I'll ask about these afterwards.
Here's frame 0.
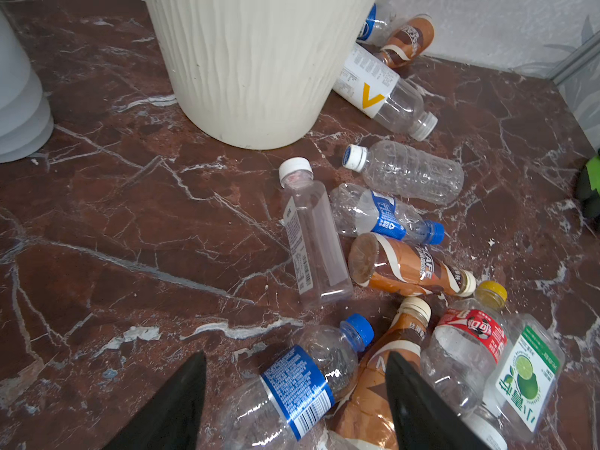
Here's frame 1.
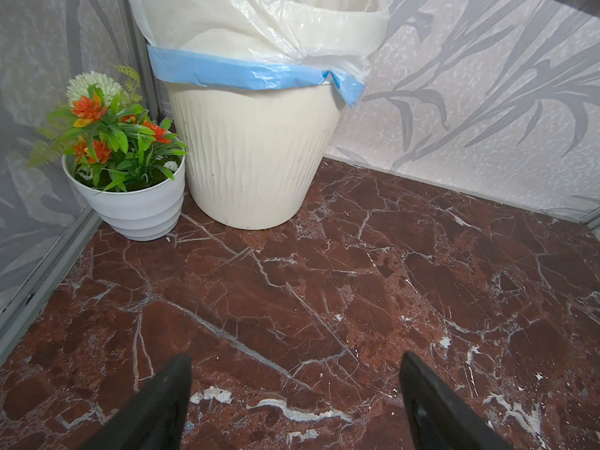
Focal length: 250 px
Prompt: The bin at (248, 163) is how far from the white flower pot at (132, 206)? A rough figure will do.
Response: Approx. 15 centimetres

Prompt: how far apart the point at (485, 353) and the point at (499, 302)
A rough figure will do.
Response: Approx. 12 centimetres

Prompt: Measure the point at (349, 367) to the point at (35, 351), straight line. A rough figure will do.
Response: Approx. 36 centimetres

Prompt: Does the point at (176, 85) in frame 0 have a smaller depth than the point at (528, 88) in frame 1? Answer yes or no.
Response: Yes

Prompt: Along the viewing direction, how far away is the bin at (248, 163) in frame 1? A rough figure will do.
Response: Approx. 31 centimetres

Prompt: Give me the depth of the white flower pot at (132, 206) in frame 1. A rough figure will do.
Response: Approx. 30 centimetres

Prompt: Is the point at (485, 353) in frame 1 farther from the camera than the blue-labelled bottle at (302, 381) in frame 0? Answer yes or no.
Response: Yes

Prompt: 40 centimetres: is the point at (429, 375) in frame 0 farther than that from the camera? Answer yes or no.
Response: No

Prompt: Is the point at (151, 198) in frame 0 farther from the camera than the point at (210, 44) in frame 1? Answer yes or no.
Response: Yes

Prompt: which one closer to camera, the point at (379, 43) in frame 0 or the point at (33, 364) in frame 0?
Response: The point at (33, 364) in frame 0

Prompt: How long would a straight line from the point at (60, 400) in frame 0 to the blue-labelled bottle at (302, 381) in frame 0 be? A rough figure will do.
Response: Approx. 21 centimetres

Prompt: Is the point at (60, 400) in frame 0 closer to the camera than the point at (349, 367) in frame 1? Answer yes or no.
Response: Yes

